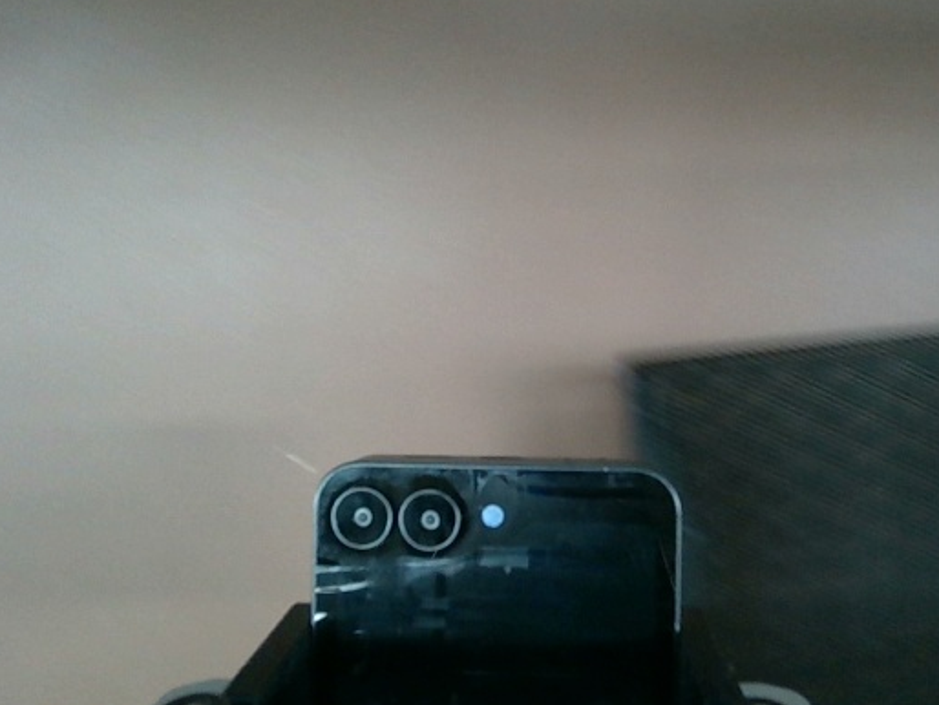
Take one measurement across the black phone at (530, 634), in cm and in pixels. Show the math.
True size ≈ 7.4 cm
Opposite edges: (315, 634), (678, 634)
Apparent size = 678 - 315 = 363 px
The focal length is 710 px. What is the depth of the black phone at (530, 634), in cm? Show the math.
Distance = focal length · true size / apparent size = 710 · 7.4 / 363 = 14.5 cm
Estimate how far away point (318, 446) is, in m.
0.373
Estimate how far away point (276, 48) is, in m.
0.350
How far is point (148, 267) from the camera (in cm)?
35.6
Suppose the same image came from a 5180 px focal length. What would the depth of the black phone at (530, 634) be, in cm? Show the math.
Distance = focal length · true size / apparent size = 5180 · 7.4 / 363 = 105.6 cm
